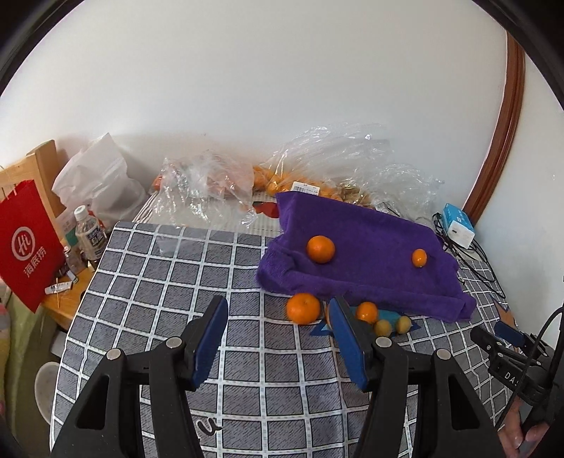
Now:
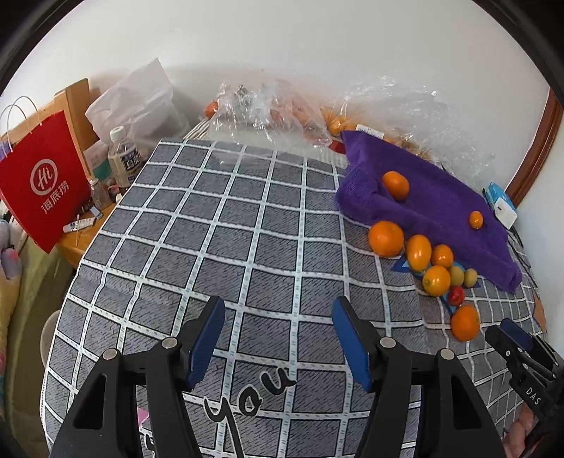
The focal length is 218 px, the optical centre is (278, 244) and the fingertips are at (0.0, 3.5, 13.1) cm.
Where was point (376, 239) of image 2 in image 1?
[291, 312]
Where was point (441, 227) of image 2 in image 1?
[364, 286]
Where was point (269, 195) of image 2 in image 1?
[202, 278]
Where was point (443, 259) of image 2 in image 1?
[366, 316]
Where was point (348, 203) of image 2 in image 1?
[266, 281]
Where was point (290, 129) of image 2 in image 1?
[225, 202]
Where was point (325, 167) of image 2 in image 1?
[254, 241]
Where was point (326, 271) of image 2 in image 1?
[245, 345]
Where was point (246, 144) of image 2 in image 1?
[185, 226]
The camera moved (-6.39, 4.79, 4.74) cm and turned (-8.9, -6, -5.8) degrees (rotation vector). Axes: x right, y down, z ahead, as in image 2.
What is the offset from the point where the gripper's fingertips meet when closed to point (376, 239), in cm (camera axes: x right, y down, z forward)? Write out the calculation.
In image 1: (291, 312)
Lens distortion: too large to triangulate
Depth by eye ≈ 20.2 cm
Right of the camera ≈ 9.8 cm
Down from the camera ≈ -0.5 cm
From the fingertips = (right, down, depth) − fingertips = (9.8, -0.5, 20.2) − (0.0, 3.5, 13.1) = (9.8, -4.0, 7.1) cm
Is that point where the fingertips would close? no
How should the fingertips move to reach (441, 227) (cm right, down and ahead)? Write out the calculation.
In image 1: (364, 286)
Lens distortion: too large to triangulate
Depth by eye ≈ 20.7 cm
Right of the camera ≈ 19.6 cm
Down from the camera ≈ -2.1 cm
From the fingertips = (right, down, depth) − fingertips = (19.6, -2.1, 20.7) − (0.0, 3.5, 13.1) = (19.6, -5.6, 7.6) cm
Is that point where the fingertips would close? no
